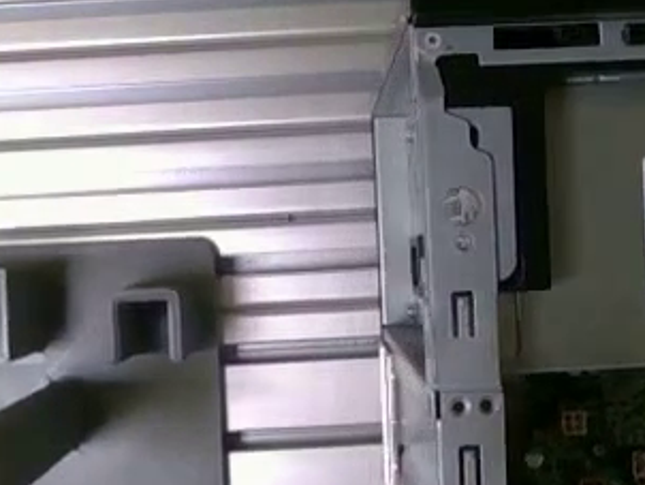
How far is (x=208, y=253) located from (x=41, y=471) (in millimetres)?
114

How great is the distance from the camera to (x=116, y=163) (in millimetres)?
378

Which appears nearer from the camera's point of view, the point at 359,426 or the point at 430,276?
the point at 430,276

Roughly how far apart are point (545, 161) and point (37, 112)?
25.1 cm

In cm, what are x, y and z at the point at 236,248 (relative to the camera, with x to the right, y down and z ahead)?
(-3.9, 0.3, 37.7)

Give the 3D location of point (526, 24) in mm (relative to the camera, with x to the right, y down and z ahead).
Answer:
(51, -54, 213)

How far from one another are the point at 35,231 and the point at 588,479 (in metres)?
0.27

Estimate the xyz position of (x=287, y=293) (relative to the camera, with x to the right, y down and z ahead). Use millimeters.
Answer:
(-16, 23, 377)

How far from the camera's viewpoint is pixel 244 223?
37.7cm

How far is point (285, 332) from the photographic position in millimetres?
377

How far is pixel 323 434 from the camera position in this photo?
0.38 metres

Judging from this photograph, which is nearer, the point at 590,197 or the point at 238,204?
the point at 590,197

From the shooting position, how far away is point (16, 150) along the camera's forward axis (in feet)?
1.24

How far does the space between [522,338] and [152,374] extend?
20.0 centimetres

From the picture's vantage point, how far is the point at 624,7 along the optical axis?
0.698 feet

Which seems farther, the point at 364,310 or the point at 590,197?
the point at 364,310

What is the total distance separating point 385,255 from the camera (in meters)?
0.37

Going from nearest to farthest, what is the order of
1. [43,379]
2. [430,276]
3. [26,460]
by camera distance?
1. [430,276]
2. [26,460]
3. [43,379]

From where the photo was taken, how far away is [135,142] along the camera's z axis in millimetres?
378

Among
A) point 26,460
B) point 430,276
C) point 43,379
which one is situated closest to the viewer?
point 430,276

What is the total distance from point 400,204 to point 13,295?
16.6 cm

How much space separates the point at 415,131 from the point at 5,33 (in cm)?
24.3

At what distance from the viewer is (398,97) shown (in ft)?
1.01
